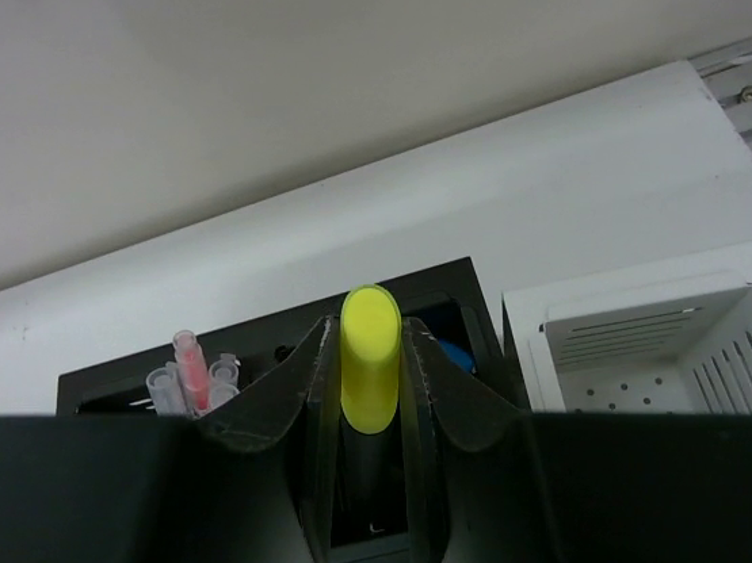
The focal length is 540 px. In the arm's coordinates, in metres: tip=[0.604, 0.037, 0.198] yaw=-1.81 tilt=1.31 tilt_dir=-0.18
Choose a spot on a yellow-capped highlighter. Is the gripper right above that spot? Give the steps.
Yellow-capped highlighter: pixel (367, 366)
Where the gripper would land: (369, 329)
Error right in the picture ≈ 0.002 m
Error up in the picture ≈ -0.013 m
Picture right, in the arm's axes = (cos(yaw), sin(yaw)) = (cos(-1.81), sin(-1.81)) = (-0.237, -0.972)
Picture up, in the arm's axes = (-sin(yaw), cos(yaw)) = (0.972, -0.237)
Move = error right × picture right + error up × picture up = 0.002 × (-0.237, -0.972) + (-0.013) × (0.972, -0.237) = (-0.013, 0.001) m
Goal = tip + move = (0.604, 0.037) + (-0.013, 0.001) = (0.591, 0.038) m
Length of the move = √((-0.013)² + 0.001²) = 0.013 m
Lined up (within 0.02 m)? 0.013 < 0.02, so yes
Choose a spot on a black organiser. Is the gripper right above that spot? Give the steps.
Black organiser: pixel (273, 329)
Where the gripper would land: (369, 329)
Error right in the picture ≈ -0.053 m
Error up in the picture ≈ 0.021 m
Picture right, in the arm's axes = (cos(yaw), sin(yaw)) = (cos(-1.81), sin(-1.81)) = (-0.237, -0.972)
Picture up, in the arm's axes = (-sin(yaw), cos(yaw)) = (0.972, -0.237)
Move = error right × picture right + error up × picture up = -0.053 × (-0.237, -0.972) + 0.021 × (0.972, -0.237) = (0.033, 0.047) m
Goal = tip + move = (0.604, 0.037) + (0.033, 0.047) = (0.637, 0.084) m
Length of the move = √(0.033² + 0.047²) = 0.057 m
Lined up (within 0.02 m)? 0.057 ≥ 0.02, so no
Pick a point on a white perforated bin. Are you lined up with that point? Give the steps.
White perforated bin: pixel (660, 353)
Where the gripper would land: (369, 329)
Error right in the picture ≈ 0.116 m
Error up in the picture ≈ 0.024 m, after correcting for the viewing angle (in raw pixels, the point is below the landing spot)
Picture right, in the arm's axes = (cos(yaw), sin(yaw)) = (cos(-1.81), sin(-1.81)) = (-0.237, -0.972)
Picture up, in the arm's axes = (-sin(yaw), cos(yaw)) = (0.972, -0.237)
Move = error right × picture right + error up × picture up = 0.116 × (-0.237, -0.972) + 0.024 × (0.972, -0.237) = (-0.004, -0.118) m
Goal = tip + move = (0.604, 0.037) + (-0.004, -0.118) = (0.600, -0.081) m
Length of the move = √((-0.004)² + (-0.118)²) = 0.118 m
Lined up (within 0.02 m)? 0.118 ≥ 0.02, so no
